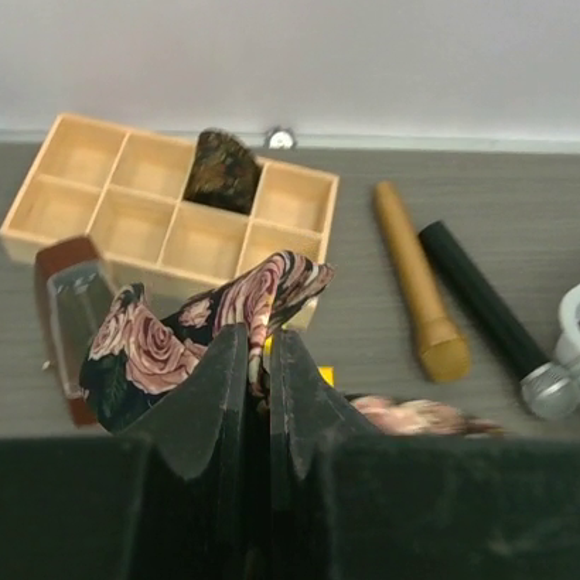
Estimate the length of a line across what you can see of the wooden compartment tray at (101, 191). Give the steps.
True span ≈ 31.2 cm
Edges: (24, 183), (326, 252)
Span in pixels = sqrt((326 - 24)^2 + (252 - 183)^2) = 310 px
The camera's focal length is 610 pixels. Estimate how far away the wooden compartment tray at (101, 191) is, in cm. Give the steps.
Depth = focal length * true span / span in pixels = 610 * 31.2 / 310 = 61.4 cm
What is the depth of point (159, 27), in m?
0.609
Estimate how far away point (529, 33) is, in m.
0.649
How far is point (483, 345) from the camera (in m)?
0.637
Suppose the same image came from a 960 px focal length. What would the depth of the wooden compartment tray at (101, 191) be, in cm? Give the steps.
Depth = focal length * true span / span in pixels = 960 * 31.2 / 310 = 96.6 cm
